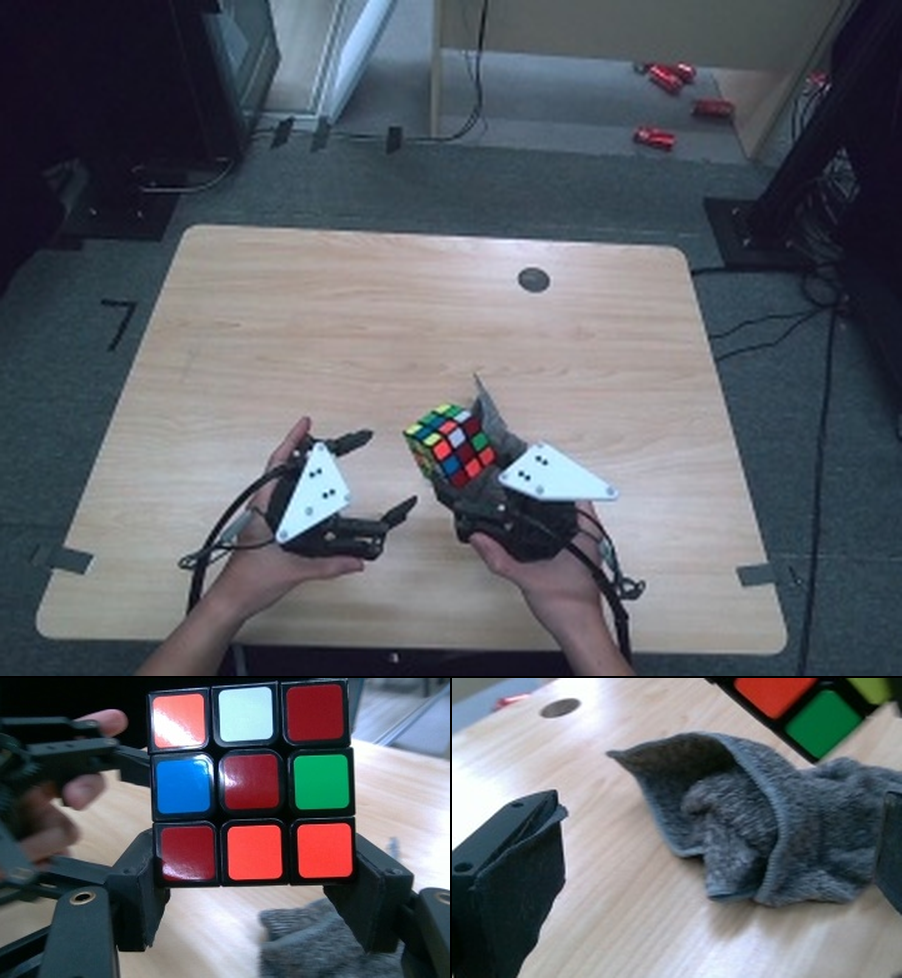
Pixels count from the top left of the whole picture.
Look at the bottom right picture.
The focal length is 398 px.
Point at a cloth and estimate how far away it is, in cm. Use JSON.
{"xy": [776, 827], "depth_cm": 20.5}
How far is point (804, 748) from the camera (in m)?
0.108
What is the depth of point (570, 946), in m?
0.216
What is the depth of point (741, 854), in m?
0.207
